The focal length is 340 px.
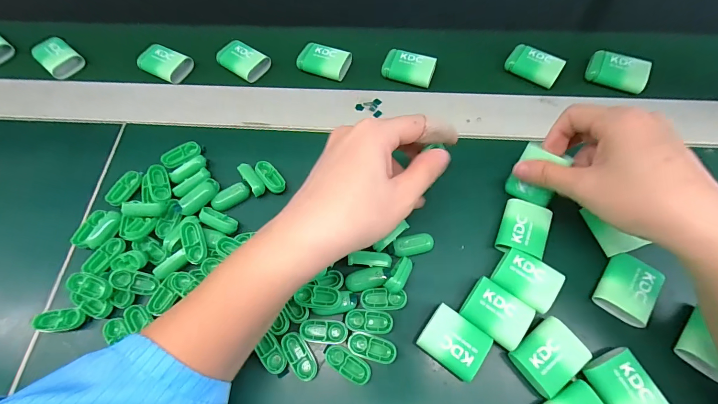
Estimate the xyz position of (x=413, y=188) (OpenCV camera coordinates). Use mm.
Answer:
(33, -8, 207)

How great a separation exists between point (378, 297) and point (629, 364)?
16.9cm

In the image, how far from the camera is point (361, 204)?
0.609 feet

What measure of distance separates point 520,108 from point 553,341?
209 mm

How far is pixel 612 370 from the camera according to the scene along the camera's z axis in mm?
223

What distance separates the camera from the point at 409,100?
1.095 feet

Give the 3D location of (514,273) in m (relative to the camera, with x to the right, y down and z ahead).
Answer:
(0.114, 0.052, 0.251)

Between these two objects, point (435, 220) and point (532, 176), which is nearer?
point (532, 176)

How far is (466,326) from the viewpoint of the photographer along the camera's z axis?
239mm

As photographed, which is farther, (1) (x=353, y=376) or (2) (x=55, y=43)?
(2) (x=55, y=43)

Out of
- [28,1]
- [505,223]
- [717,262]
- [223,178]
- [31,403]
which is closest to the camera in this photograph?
[31,403]

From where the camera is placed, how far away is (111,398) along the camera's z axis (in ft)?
0.518

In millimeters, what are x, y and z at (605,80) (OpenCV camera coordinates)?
(240, -119, 333)

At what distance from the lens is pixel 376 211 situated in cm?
18.8

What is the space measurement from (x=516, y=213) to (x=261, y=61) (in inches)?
11.42

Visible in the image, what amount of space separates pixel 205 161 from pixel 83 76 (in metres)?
0.211

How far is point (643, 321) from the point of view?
0.236 meters

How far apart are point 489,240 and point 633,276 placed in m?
0.098

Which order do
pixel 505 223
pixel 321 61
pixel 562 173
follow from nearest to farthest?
1. pixel 562 173
2. pixel 505 223
3. pixel 321 61

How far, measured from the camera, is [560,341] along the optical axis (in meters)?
0.230

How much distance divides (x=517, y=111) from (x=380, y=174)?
20.9 centimetres

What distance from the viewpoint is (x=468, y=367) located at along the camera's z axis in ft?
0.746

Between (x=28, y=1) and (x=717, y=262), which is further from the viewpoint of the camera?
(x=28, y=1)
